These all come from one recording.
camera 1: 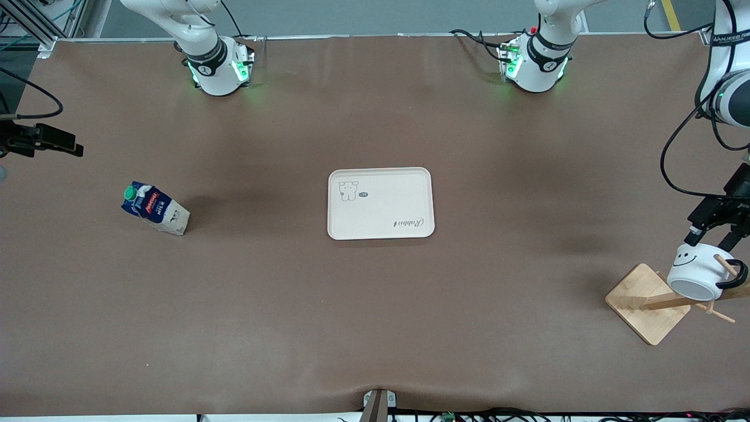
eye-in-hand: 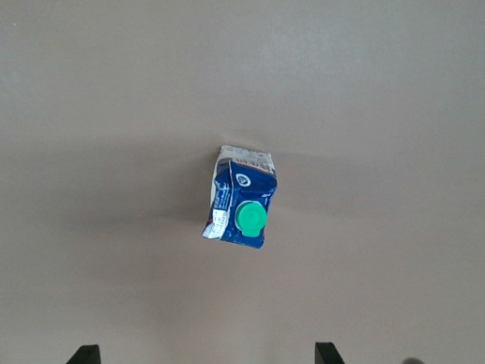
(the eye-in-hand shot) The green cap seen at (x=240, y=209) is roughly 3.2 centimeters across.
